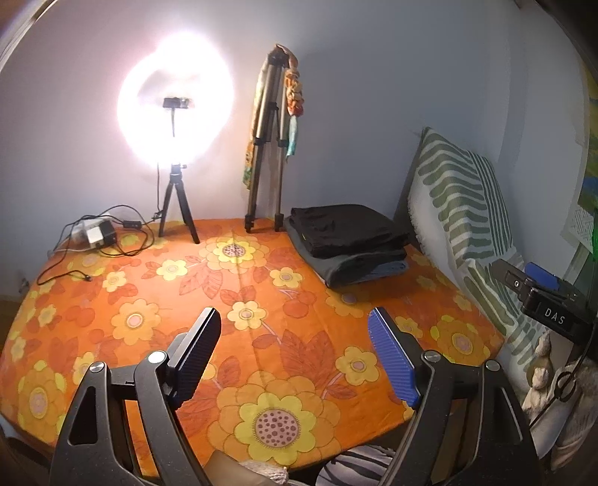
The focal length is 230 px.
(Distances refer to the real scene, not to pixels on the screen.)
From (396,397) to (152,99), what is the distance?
2.721ft

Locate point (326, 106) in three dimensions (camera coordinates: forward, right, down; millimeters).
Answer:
(586, 101, -416)

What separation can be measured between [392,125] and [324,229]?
47.8cm

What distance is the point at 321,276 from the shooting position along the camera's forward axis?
0.459 meters

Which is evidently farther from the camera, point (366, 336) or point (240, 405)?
point (366, 336)

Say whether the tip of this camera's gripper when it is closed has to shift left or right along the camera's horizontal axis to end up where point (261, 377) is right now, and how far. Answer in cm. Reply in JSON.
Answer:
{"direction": "left", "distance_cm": 4.5}

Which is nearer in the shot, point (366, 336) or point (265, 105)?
point (366, 336)

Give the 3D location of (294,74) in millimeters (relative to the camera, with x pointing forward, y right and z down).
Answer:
(429, 4, -406)

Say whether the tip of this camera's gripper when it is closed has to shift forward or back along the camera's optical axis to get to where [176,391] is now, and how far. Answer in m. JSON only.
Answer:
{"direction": "back", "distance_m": 0.071}

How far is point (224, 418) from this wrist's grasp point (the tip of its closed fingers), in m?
0.224

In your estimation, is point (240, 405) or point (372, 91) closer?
point (240, 405)

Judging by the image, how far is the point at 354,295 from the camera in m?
0.472

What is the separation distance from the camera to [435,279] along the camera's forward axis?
563 millimetres

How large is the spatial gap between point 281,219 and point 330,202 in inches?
8.87

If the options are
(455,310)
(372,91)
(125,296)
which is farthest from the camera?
(372,91)

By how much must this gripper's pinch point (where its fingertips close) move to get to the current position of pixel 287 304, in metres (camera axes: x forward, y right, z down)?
(0.293, -0.009, 0.076)

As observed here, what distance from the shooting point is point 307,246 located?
0.524 m

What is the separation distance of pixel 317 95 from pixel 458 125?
0.678 meters

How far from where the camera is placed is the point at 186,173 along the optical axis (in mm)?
577

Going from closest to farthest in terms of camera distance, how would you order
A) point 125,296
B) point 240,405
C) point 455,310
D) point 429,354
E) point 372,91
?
point 429,354 → point 240,405 → point 125,296 → point 455,310 → point 372,91

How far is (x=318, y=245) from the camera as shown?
0.489 m

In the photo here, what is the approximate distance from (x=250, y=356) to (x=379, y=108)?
77.7 centimetres

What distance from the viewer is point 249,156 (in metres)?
0.556

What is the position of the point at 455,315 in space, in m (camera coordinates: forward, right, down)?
(0.437, 0.399, 0.170)

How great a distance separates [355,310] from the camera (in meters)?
0.433

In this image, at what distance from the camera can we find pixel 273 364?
12.18 inches

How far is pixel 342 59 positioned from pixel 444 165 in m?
0.490
